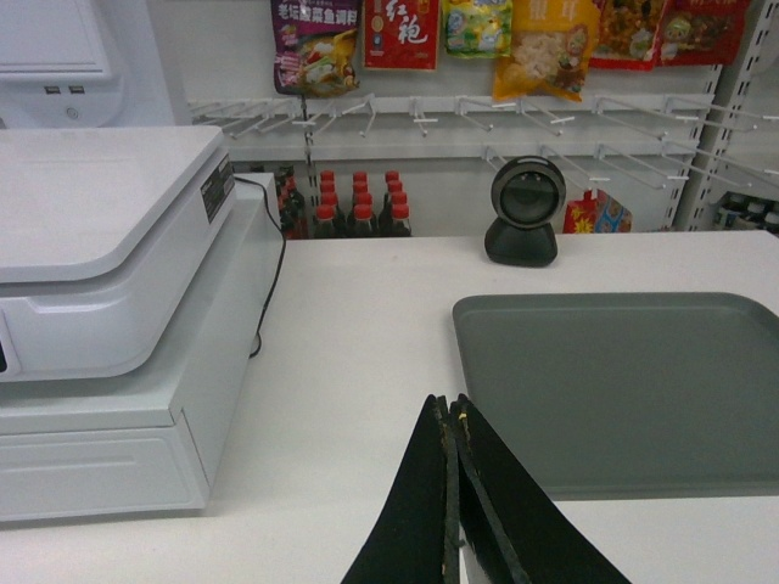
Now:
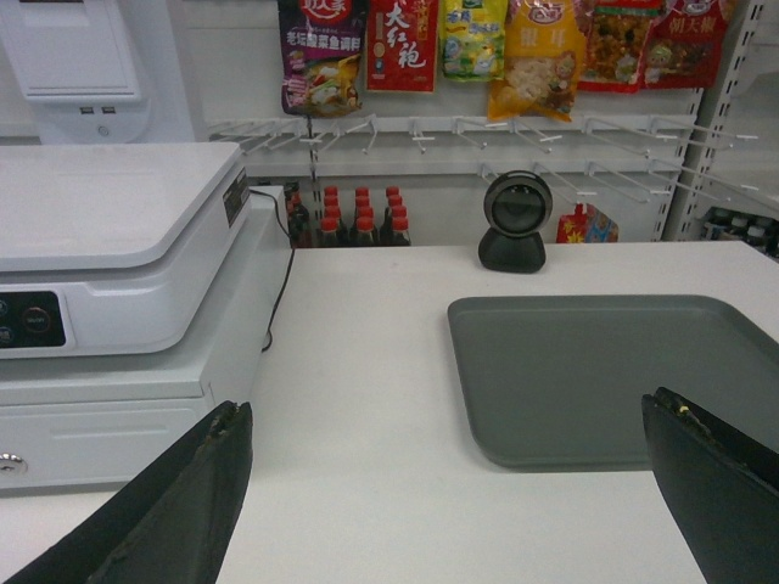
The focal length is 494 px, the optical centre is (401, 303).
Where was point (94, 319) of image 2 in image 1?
[40, 340]
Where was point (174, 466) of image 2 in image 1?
on the gripper
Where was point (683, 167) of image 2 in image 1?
[698, 149]
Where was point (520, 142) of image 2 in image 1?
[527, 124]
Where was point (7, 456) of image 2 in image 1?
out of view
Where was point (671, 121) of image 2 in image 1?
[687, 100]
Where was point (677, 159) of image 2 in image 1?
[691, 141]
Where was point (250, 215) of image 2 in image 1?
[235, 207]
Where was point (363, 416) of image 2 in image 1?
[360, 433]
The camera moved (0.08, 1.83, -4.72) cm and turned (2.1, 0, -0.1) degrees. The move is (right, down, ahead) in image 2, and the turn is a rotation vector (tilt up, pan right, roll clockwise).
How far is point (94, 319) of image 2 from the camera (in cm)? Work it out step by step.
Match in image 1: (40, 340)
Lens distortion: small
Corrected for the turn = (40, 340) rotated by (-2.1, 0, 0.1) degrees = (39, 358)
Disparity in x = 39 − 94 = -55 px
Pixels from centre = 39 − 401 = -362 px
Depth = (focal length × move right − pixels from centre × move ahead) / disparity = (494 × 0.08 − (-362) × (-4.72)) / (-55) = (39.52 − 1708.64) / (-55) = -1669.12 / (-55) = 30.3 cm
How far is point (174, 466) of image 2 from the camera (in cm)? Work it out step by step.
Match in image 1: it moves with the camera, so can't triangulate
Depth by eye ≈ 7.8 cm
